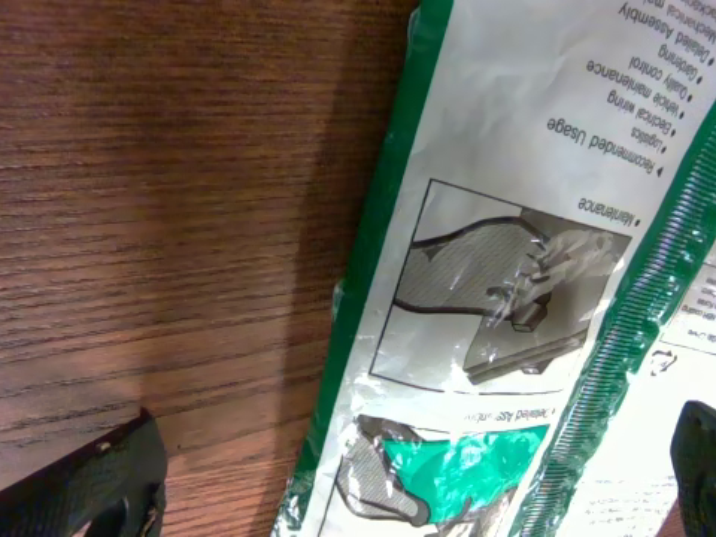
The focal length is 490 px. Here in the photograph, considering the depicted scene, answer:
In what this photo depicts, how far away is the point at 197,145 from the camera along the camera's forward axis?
8.8cm

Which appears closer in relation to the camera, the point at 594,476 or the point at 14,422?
the point at 14,422

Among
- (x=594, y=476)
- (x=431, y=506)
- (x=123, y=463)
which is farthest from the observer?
(x=594, y=476)

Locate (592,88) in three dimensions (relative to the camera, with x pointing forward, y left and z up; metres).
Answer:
(0.083, -0.042, 0.033)

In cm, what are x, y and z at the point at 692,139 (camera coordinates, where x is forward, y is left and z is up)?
(9.4, -7.0, 2.7)

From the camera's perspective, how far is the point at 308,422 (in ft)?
0.37

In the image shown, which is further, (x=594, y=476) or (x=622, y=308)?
(x=594, y=476)

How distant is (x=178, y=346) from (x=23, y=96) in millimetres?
49

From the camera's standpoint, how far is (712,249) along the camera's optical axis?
0.351 feet

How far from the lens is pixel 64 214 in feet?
0.28

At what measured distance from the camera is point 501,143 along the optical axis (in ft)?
0.27

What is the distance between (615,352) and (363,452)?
6.5 centimetres

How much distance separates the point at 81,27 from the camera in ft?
0.26

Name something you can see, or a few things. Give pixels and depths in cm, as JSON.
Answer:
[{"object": "packet", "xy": [552, 284], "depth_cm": 9.7}]

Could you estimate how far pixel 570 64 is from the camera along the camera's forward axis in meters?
0.08

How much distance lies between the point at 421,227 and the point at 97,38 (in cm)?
6.0

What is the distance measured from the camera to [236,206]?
93 mm

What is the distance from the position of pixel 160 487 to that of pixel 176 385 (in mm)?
20
